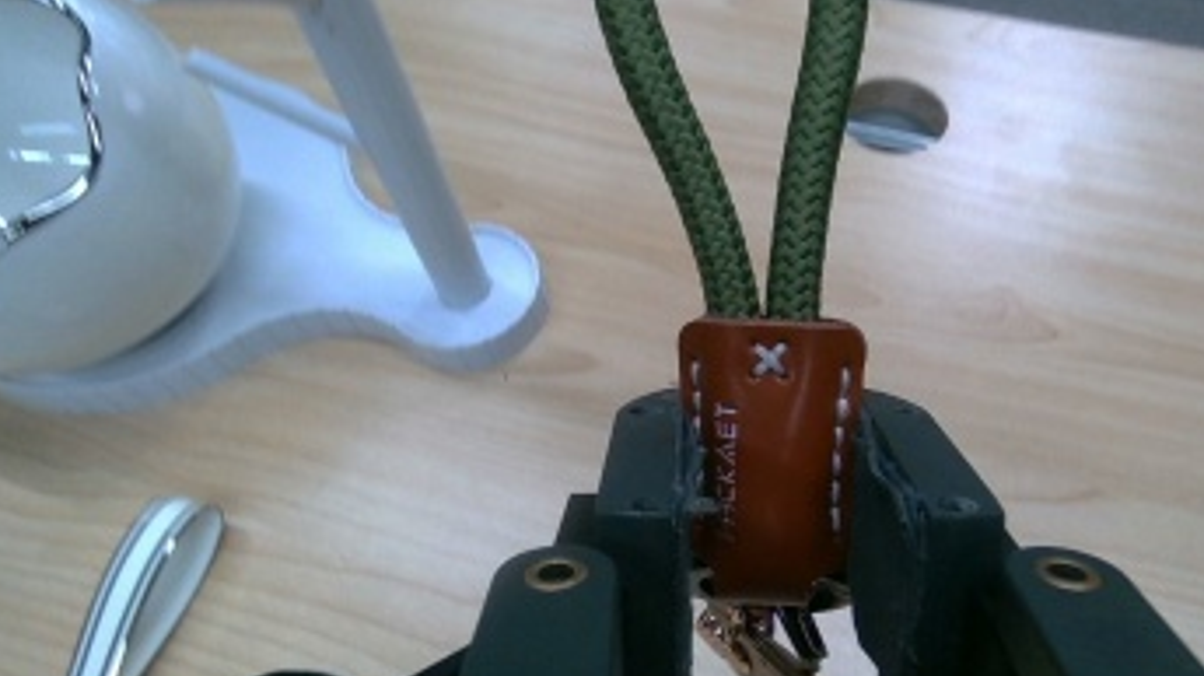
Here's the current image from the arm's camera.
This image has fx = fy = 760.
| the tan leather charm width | 17 millimetres. |
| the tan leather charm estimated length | 34 millimetres. |
